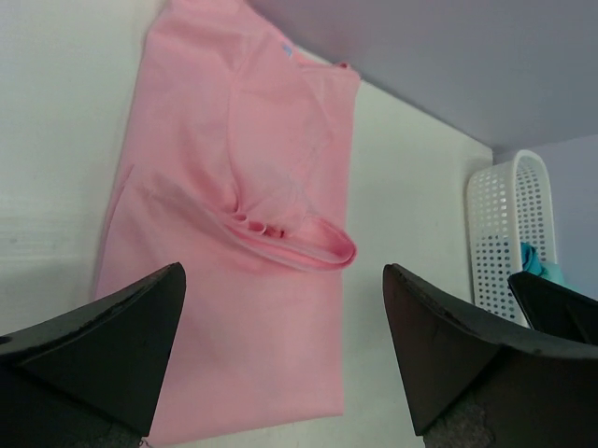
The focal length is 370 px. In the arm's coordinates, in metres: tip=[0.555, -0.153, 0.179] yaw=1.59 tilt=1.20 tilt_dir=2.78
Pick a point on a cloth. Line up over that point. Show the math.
Cloth: pixel (231, 187)
Going straight down, the gripper lands at: (141, 275)
Error right in the image ≈ 0.069 m
Error up in the image ≈ 0.078 m
Image right, in the arm's axes = (cos(yaw), sin(yaw)) = (cos(1.59), sin(1.59)) = (-0.019, 1.000)
Image up, in the arm's axes = (-sin(yaw), cos(yaw)) = (-1.000, -0.019)
Move = error right × image right + error up × image up = 0.069 × (-0.019, 1.000) + 0.078 × (-1.000, -0.019) = (-0.079, 0.068) m
Target = tip + move = (0.555, -0.153) + (-0.079, 0.068) = (0.476, -0.085) m
Length of the move = √((-0.079)² + 0.068²) = 0.104 m
Lined up already (within 0.02 m)? 0.104 ≥ 0.02, so no
